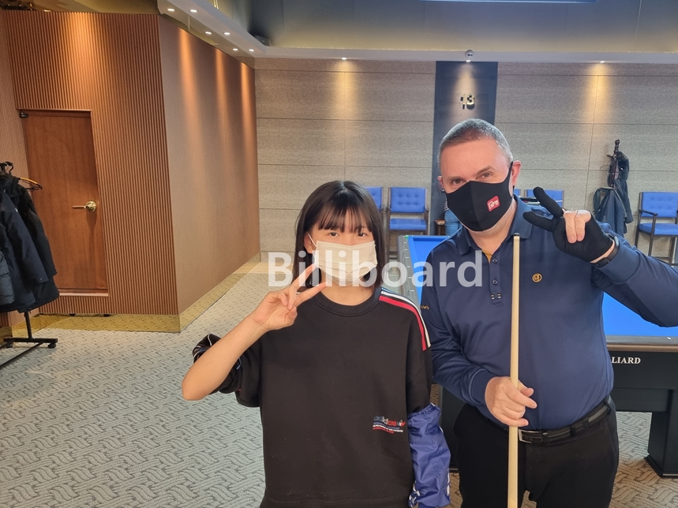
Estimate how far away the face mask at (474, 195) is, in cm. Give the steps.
Edges: (446, 197), (512, 169)
Physical size ~ 15.4 cm
Apparent size = sqrt((512 - 446)**2 + (197 - 169)**2) = 72 px
Focal length ~ 570 px
Distance = focal length * physical size / apparent size = 570 * 15.4 / 72 = 121.9 cm
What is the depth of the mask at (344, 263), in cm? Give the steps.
Edges: (313, 262), (377, 261)
Physical size ~ 13.9 cm
Apparent size = sqrt((377 - 313)**2 + (262 - 261)**2) = 64 px
Distance = focal length * physical size / apparent size = 570 * 13.9 / 64 = 123.8 cm
